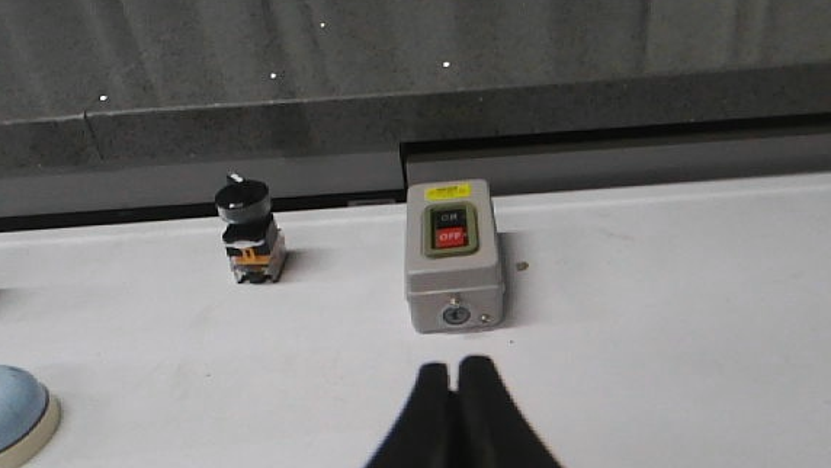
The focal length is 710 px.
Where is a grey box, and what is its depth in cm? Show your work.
Pixel: (453, 275)
Edge pixels: (405, 257), (498, 253)
Size in pixels = √((498 - 405)² + (257 - 253)²) = 93 px
Real size ≈ 5.5 cm
Depth = focal length · real size / size in pixels = 710 · 5.5 / 93 = 42.0 cm
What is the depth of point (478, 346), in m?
0.427
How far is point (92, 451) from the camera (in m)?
0.385
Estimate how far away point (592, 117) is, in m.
0.519
